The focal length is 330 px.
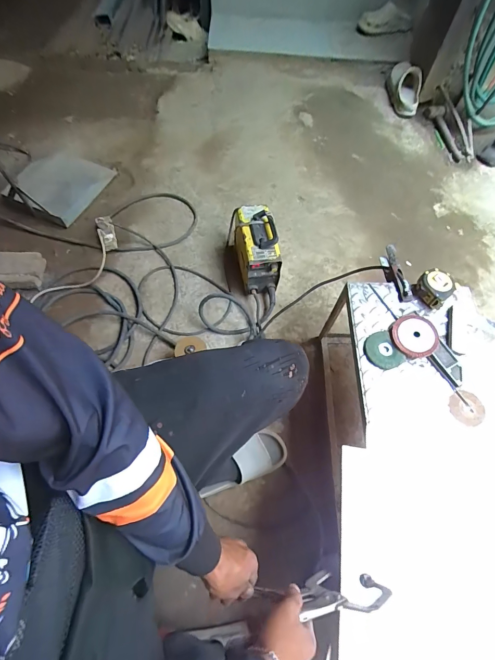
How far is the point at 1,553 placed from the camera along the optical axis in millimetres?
260

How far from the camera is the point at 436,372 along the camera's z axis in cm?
69.4

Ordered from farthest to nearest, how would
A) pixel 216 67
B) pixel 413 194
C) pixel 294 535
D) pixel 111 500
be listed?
pixel 216 67 → pixel 413 194 → pixel 294 535 → pixel 111 500

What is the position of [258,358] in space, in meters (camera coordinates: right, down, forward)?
(0.016, 0.040, 0.464)

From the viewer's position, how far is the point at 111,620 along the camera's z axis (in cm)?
34.3

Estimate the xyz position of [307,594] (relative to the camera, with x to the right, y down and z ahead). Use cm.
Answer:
(9.0, 39.3, 48.2)

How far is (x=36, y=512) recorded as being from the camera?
31.5cm

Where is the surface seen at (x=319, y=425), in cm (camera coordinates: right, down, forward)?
(20.2, 27.0, 92.5)

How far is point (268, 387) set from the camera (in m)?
0.45

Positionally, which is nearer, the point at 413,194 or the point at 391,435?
the point at 391,435

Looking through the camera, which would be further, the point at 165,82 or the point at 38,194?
the point at 165,82

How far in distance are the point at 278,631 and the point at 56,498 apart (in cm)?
29.4

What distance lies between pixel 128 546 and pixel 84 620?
74mm

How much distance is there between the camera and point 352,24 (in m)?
2.06

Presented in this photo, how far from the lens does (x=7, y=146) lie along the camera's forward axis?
1.29 metres

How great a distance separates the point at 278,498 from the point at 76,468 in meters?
0.65

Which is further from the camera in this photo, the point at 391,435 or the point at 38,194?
the point at 38,194

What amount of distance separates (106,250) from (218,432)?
2.935ft

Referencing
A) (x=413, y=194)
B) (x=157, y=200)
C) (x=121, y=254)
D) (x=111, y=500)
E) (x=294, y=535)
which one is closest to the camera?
(x=111, y=500)

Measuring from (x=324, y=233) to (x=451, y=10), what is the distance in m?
1.52

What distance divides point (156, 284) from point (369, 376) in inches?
29.18

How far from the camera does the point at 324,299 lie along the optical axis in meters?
1.15

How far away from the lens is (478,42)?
138.3cm
